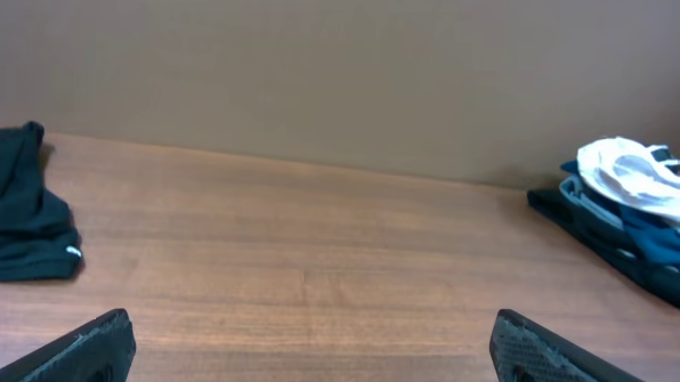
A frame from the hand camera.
Query: How far forward until the jaws are level with the black garment at 14,234?
1. 4.8 cm 2. 21.0 cm 3. 7.8 cm 4. 12.8 cm
Result: 2.
Query: Which way is the black garment at 14,234 from the fingertips, left or right, and how far?
1. right by 27.1 cm 2. left by 27.1 cm
Result: 2.
